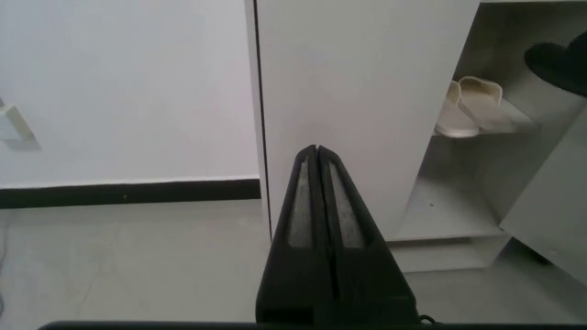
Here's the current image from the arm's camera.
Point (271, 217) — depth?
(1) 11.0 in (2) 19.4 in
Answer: 2
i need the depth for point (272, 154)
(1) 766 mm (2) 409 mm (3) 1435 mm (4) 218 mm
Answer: 2
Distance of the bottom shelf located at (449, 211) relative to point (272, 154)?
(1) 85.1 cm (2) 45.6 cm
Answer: 2
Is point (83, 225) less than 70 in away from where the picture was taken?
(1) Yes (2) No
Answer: 1
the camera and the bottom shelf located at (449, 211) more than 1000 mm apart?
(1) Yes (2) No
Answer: 2
